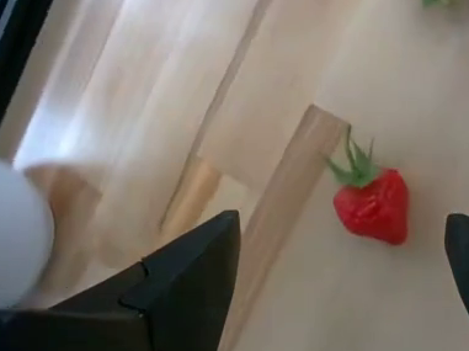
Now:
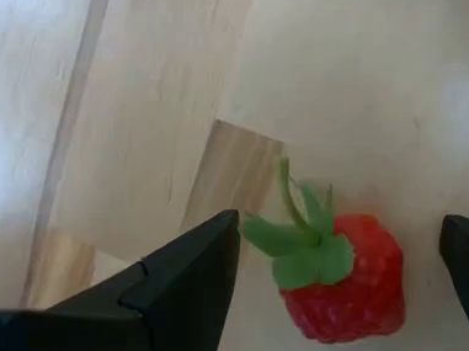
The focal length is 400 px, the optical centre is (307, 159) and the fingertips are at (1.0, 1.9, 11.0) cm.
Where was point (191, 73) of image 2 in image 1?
[298, 78]
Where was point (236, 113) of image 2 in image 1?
[324, 102]
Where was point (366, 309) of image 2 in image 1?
[383, 221]
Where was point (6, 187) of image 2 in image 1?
[175, 129]
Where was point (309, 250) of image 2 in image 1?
[354, 180]
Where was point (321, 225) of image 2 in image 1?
[364, 168]
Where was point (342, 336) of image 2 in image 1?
[366, 233]
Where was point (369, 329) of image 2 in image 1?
[384, 235]
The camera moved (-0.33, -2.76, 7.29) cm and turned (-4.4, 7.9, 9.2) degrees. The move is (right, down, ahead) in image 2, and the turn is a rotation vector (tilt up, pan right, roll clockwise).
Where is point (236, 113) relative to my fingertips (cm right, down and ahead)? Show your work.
In image 1: (324, 102)
Lens distortion: small
Without the rotation = (324, 102) rotated by (4.4, -7.9, -9.2) degrees = (257, 72)
Disparity in y = 72 − 113 = -41 px
Pixels from centre = 72 − 159 = -87 px
Depth = (focal length × move down − pixels from centre × move ahead) / disparity = (400 × (-2.76) − (-87) × 7.29) / (-41) = (-1104 − (-634.23)) / (-41) = -469.77 / (-41) = 11.5 cm
Right of the camera = (x − centre x) × depth / focal length = (236 − 307) × 11.5 / 400 = -2.0 cm
Down from the camera = (y − centre y) × depth / focal length = (113 − 159) × 11.5 / 400 = -1.3 cm
From the fingertips = (right, down, depth) − fingertips = (-2.0, -1.3, 11.5) − (1.0, 1.9, 11.0) = (-3.0, -3.2, 0.5) cm
If I closed now, would that point be between the fingertips? no
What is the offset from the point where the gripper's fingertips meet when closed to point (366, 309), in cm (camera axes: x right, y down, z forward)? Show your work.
In image 1: (383, 221)
Lens distortion: small
Without the rotation = (383, 221) rotated by (4.4, -7.9, -9.2) degrees = (333, 181)
Disparity in y = 181 − 309 = -128 px
Pixels from centre = 181 − 159 = 22 px
Depth = (focal length × move down − pixels from centre × move ahead) / disparity = (400 × (-2.76) − 22 × 7.29) / (-128) = (-1104 − 160.38) / (-128) = -1264.38 / (-128) = 9.9 cm
Right of the camera = (x − centre x) × depth / focal length = (366 − 307) × 9.9 / 400 = 1.5 cm
Down from the camera = (y − centre y) × depth / focal length = (309 − 159) × 9.9 / 400 = 3.7 cm
From the fingertips = (right, down, depth) − fingertips = (1.5, 3.7, 9.9) − (1.0, 1.9, 11.0) = (0.5, 1.8, -1.1) cm
If I closed now, would that point be between the fingertips? maybe
